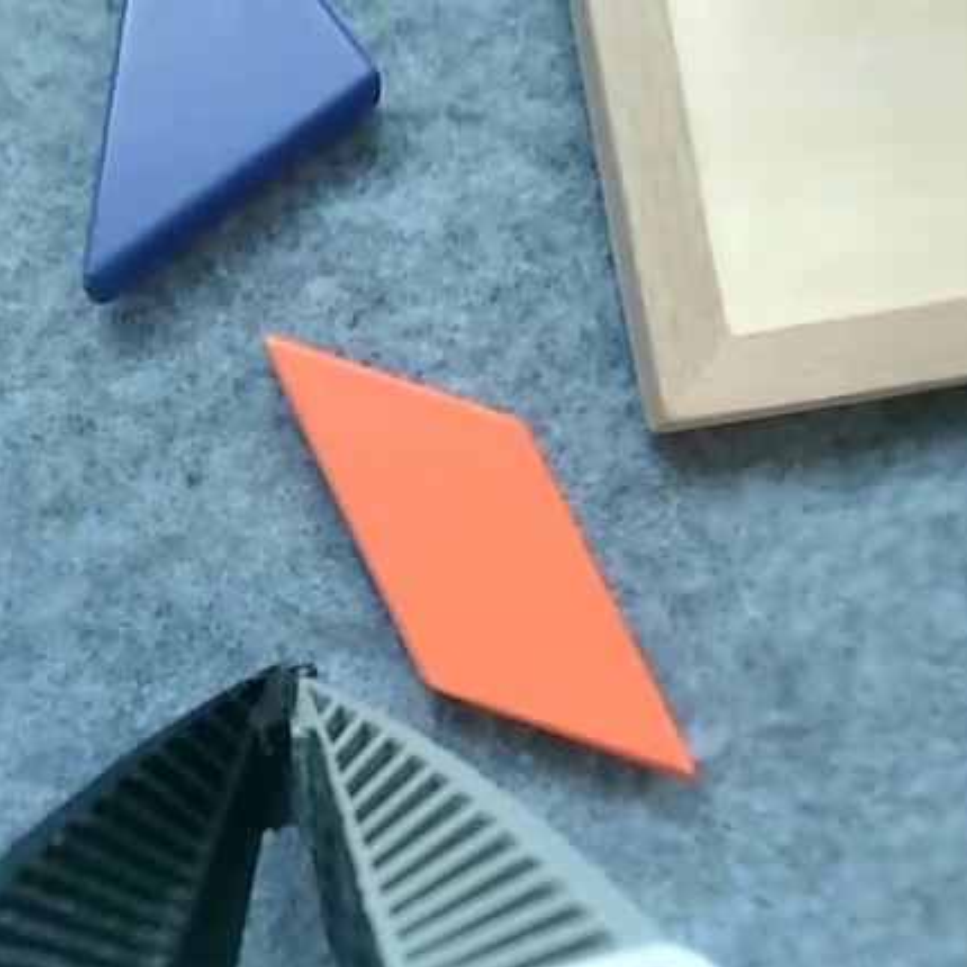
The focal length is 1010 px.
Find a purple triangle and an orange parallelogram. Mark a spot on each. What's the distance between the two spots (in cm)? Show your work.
Purple triangle: at (208, 102), depth ≈ 12.7 cm
Orange parallelogram: at (477, 552), depth ≈ 12.3 cm
Gap in the image plane ≈ 6.5 cm
Depth gap = 12.7 - 12.3 = 0.4 cm
Straight-line distance = sqrt(gap in the image plane^2 + depth gap^2) = sqrt(6.5^2 + 0.4^2) = 6.5 cm
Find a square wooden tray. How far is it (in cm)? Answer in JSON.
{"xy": [657, 270], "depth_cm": 12.4}
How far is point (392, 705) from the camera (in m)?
0.13
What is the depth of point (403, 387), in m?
0.12
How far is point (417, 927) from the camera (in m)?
0.08
